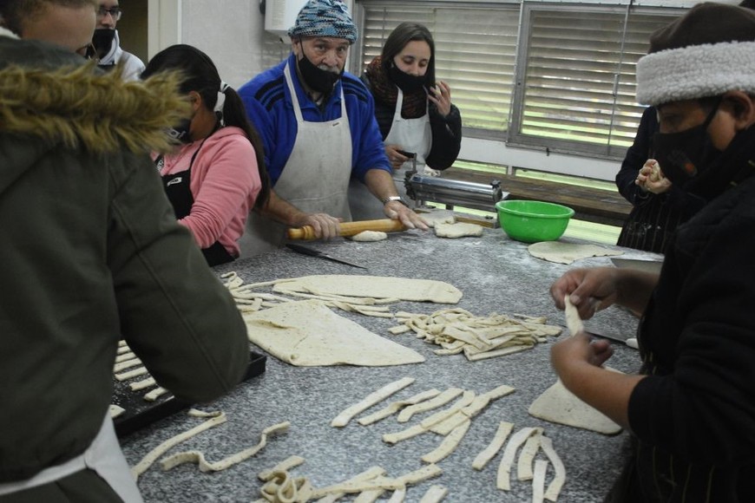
- the black face mask with print at pixel x=686, y=151 or the green plastic bowl at pixel x=533, y=219 farther away: The green plastic bowl
- the pile of dough strips at pixel x=476, y=332 or the wooden rolling pin at pixel x=350, y=228 farther away: The wooden rolling pin
- the black baking tray at pixel x=162, y=403 or pixel x=9, y=108 farther away: The black baking tray at pixel x=162, y=403
- pixel x=278, y=356 or pixel x=740, y=154 farther away: Pixel x=278, y=356
- distance from camera to pixel x=395, y=365: 2.39 meters
